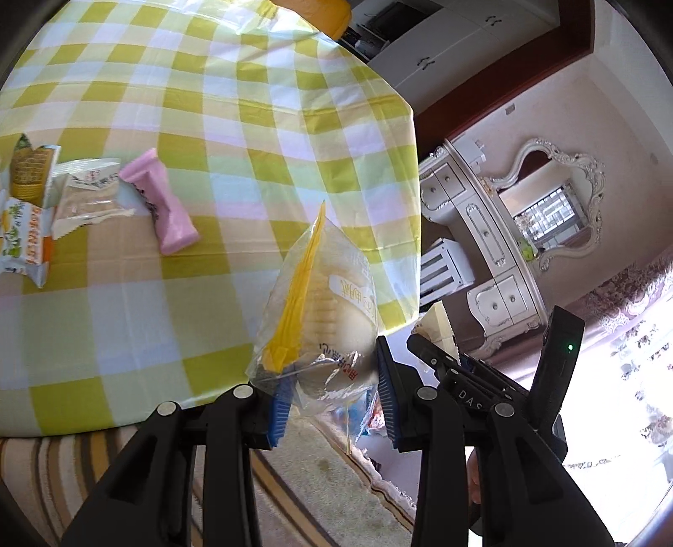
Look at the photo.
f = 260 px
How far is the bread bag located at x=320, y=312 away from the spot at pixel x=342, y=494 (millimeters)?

approximately 121mm

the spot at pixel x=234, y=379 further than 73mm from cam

yes

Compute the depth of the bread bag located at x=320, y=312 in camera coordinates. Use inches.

approximately 3.8in

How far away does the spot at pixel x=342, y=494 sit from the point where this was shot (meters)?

approximately 0.118m

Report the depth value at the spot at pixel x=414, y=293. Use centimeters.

approximately 36.8cm

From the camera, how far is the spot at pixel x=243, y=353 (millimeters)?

approximately 170mm

